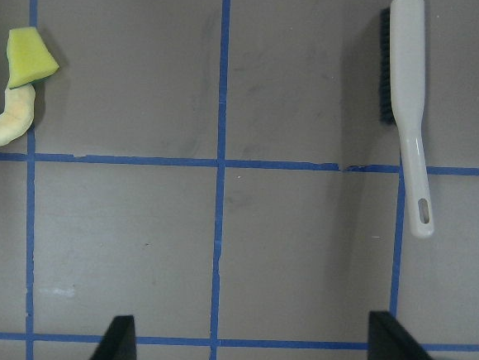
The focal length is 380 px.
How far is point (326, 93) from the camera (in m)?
0.491
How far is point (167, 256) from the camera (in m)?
0.502
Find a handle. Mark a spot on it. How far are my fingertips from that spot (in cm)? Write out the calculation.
Where the fingertips would meet: at (250, 324), depth: about 16.0 cm
Handle: at (413, 160), depth: about 44.6 cm
Forward = object depth - fingertip depth = 44.6 - 16.0 = 28.6 cm
Right of the fingertips: about 21.0 cm
Down from the fingertips: about -8.4 cm
Distance = sqrt(forward^2 + right^2 + down^2) = sqrt(28.6^2 + 21.0^2 + (-8.4)^2) = 36.5 cm
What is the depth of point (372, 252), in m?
0.507
